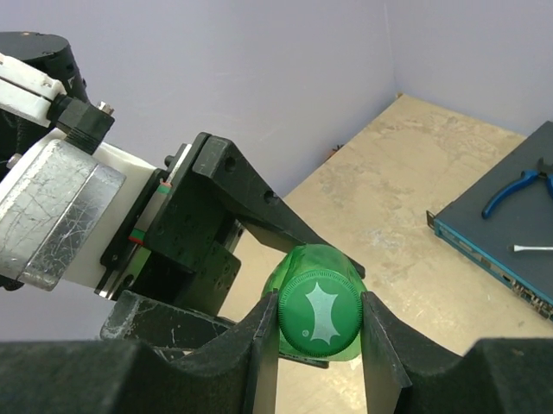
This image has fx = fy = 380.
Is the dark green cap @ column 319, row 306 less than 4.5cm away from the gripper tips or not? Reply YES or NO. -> YES
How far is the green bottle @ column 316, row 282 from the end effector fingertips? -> ~22mm
